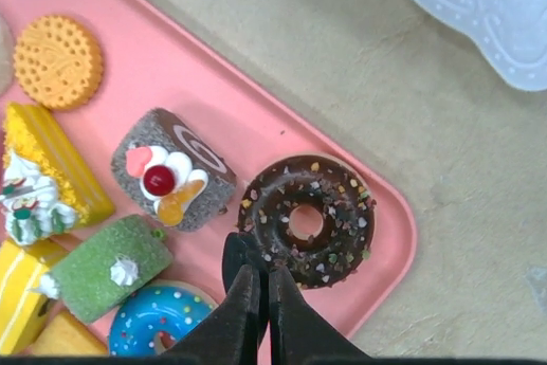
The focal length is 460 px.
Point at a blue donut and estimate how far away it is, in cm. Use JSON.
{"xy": [163, 308], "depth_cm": 23.8}
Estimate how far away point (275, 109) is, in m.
0.238
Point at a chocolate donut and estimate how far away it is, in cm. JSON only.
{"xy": [309, 179], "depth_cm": 21.5}
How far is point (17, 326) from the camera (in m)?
0.252
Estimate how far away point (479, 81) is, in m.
0.224
